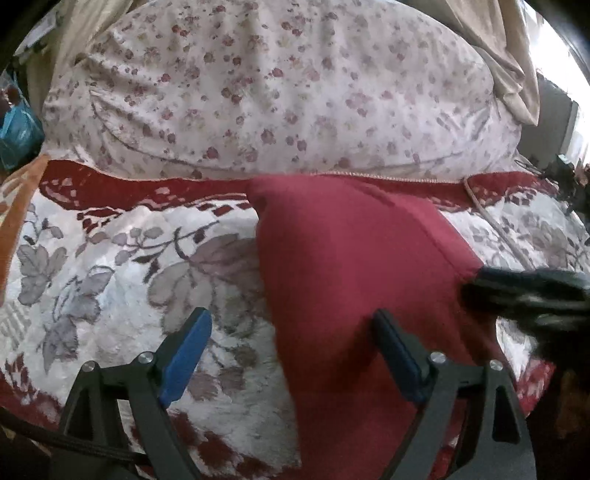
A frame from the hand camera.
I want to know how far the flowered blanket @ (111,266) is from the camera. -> 21 centimetres.
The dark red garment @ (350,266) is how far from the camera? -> Its depth is about 14 centimetres.
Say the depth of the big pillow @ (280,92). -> Close to 38 centimetres.
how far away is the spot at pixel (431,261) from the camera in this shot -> About 15 centimetres from the camera.
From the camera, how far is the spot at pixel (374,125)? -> 41 centimetres or so.
